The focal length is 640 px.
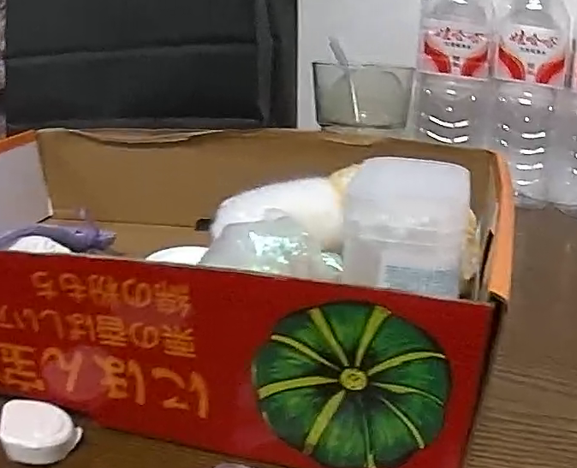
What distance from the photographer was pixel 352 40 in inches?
22.79

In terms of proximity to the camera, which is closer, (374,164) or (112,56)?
(374,164)

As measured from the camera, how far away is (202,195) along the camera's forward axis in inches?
16.90

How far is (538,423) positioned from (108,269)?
17.0 centimetres

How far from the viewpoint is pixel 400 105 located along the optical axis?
0.549 meters

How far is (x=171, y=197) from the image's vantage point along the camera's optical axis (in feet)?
1.431

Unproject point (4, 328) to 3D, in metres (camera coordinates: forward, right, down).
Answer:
(0.215, -0.103, 0.030)

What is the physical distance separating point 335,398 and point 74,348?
0.092 meters

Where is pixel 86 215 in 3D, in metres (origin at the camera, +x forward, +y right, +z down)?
(0.462, -0.149, -0.019)

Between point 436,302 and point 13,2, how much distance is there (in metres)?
0.534

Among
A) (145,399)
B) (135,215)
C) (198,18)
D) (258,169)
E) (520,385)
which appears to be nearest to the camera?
(145,399)

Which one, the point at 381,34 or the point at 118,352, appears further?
the point at 381,34

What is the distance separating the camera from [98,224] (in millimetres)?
453

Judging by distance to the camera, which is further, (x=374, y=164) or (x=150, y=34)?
(x=150, y=34)

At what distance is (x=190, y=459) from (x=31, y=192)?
12.20 inches

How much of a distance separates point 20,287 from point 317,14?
455 mm

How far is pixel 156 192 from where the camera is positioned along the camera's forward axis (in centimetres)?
43.9

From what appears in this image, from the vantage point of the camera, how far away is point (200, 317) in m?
0.188

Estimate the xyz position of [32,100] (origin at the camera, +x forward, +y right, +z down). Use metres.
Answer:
(0.559, -0.235, -0.137)

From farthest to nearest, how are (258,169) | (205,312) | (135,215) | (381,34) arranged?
(381,34), (135,215), (258,169), (205,312)

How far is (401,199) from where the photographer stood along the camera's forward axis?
218mm

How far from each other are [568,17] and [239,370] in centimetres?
44.0

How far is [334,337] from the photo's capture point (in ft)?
0.579
